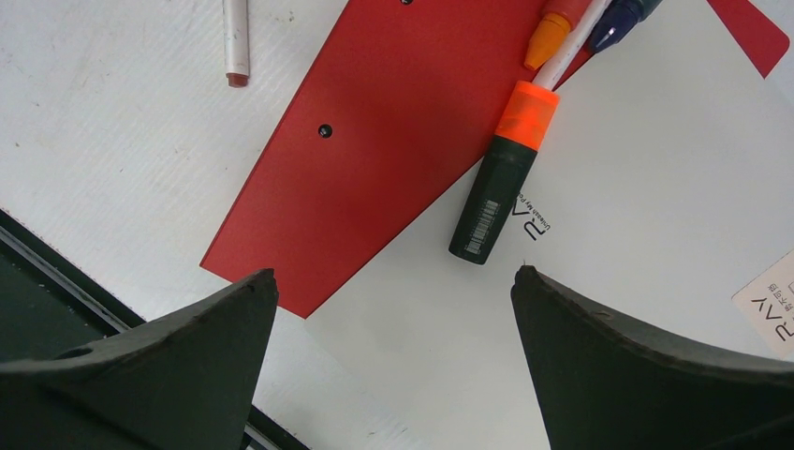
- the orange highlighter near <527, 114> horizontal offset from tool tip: 7.3 centimeters to the right
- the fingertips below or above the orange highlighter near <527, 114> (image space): below
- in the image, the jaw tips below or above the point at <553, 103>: below
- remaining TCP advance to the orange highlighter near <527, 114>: 10.8 centimeters
